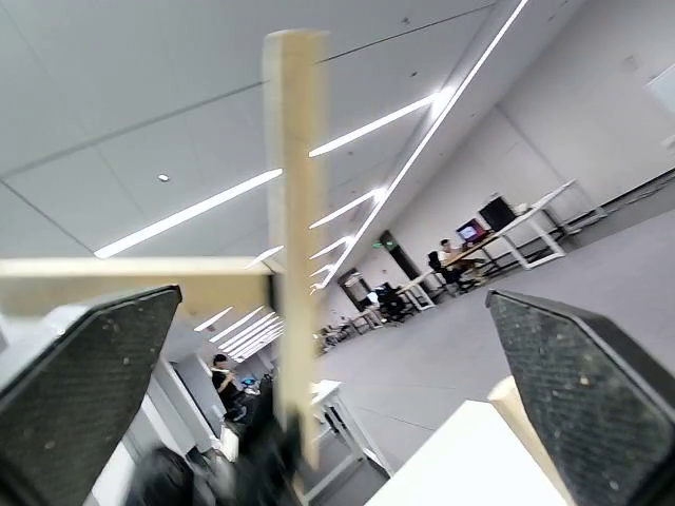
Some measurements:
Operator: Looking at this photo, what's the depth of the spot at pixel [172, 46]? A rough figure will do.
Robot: Roughly 1.6 m from the viewpoint.
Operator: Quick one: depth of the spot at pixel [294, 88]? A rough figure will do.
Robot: Roughly 0.2 m.
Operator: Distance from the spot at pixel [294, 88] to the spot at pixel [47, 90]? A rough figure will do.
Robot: roughly 1.9 m
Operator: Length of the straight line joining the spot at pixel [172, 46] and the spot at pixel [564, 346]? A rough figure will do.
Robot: About 2.1 m apart.
